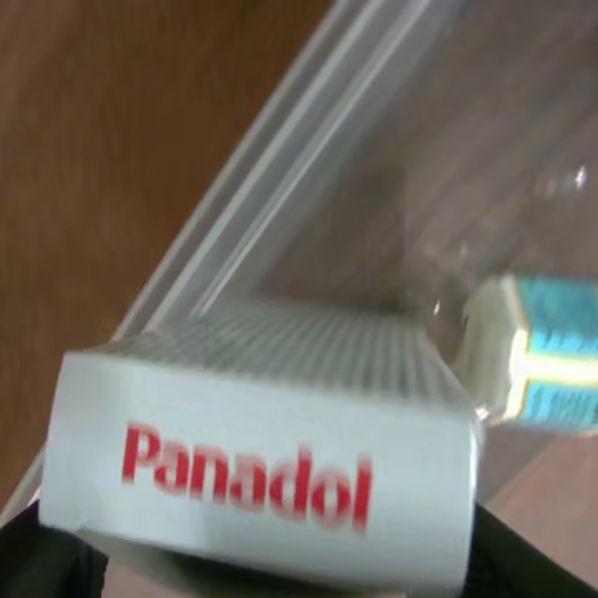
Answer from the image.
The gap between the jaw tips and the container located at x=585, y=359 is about 0.095 meters.
